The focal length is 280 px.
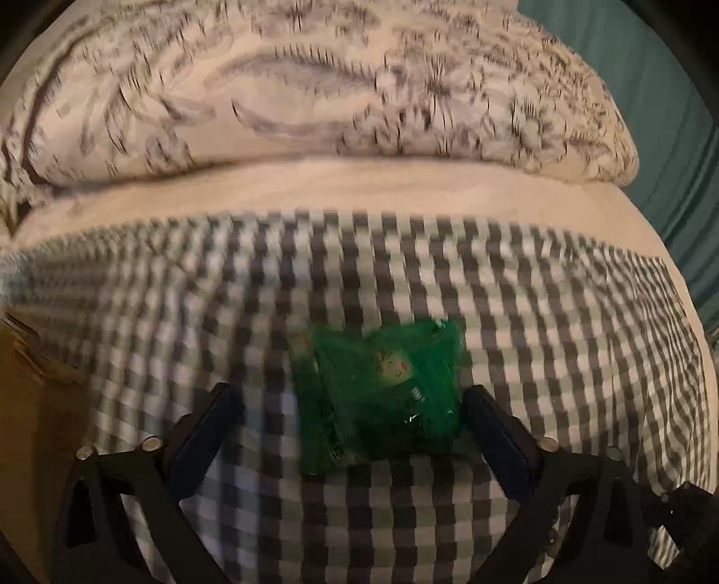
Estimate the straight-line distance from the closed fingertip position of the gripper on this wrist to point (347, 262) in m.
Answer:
0.066

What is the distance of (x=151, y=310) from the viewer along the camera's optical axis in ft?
0.433

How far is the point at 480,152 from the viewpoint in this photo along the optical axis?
21.9 centimetres

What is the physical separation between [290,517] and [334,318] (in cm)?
9.6

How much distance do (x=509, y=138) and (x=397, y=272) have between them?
204 mm

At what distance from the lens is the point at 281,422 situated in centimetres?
10.9

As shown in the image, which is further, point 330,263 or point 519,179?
point 519,179

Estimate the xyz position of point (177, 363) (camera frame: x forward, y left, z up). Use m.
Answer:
(0.118, 0.086, -0.027)

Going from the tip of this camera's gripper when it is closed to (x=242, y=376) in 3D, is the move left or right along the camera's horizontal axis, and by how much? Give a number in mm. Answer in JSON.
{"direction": "left", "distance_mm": 48}

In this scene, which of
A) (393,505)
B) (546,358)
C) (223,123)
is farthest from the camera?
(223,123)

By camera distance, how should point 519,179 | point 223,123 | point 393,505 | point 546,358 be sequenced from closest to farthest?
point 393,505
point 546,358
point 223,123
point 519,179

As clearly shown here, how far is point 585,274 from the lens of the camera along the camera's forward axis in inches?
5.59

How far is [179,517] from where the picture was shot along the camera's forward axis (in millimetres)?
38

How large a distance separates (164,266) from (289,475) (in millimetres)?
142

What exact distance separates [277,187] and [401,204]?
0.096 meters

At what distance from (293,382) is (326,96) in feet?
0.666

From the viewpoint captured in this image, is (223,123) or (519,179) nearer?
(223,123)

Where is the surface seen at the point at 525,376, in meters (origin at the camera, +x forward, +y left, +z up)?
(0.121, -0.093, -0.036)

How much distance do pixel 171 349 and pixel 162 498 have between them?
9.7cm

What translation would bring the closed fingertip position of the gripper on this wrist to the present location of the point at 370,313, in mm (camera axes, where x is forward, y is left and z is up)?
(10, -11, 32)

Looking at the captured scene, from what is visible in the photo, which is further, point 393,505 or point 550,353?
point 550,353

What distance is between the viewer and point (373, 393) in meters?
0.100

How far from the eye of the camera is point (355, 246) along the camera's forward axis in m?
0.161

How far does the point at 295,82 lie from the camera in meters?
0.158

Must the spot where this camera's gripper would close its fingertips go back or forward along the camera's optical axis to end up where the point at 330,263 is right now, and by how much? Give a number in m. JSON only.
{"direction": "forward", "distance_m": 0.025}

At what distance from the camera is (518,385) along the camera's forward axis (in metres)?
0.119

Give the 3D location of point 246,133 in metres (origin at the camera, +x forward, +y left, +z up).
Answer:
(0.183, 0.083, 0.143)
